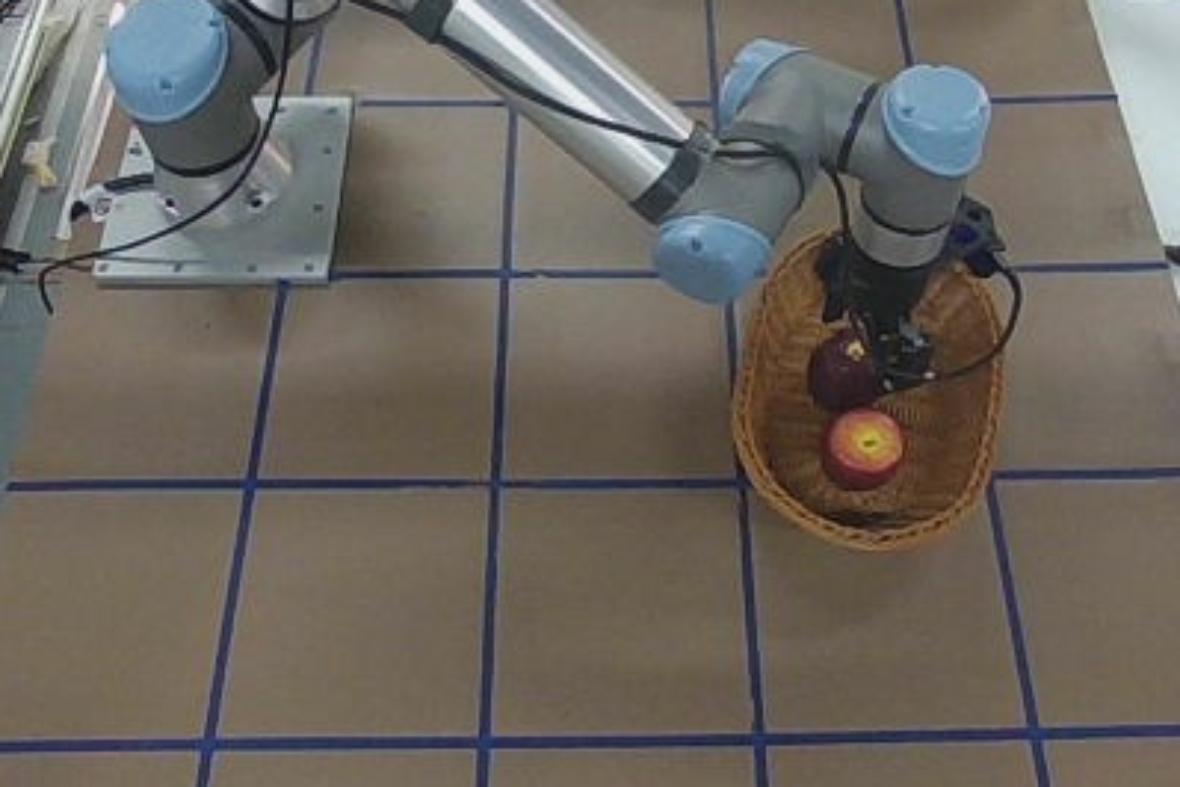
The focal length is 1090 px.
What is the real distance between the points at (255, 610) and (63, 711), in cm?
17.8
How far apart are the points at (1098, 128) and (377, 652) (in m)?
0.984
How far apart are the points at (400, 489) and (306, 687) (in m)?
0.198
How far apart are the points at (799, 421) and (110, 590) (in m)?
0.671
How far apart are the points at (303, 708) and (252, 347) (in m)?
0.377
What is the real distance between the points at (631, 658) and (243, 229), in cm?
61.7
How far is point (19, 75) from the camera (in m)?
2.206
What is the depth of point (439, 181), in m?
1.248
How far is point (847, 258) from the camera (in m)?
0.881
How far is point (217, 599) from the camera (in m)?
1.008
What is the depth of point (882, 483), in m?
1.034
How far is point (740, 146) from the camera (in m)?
0.767
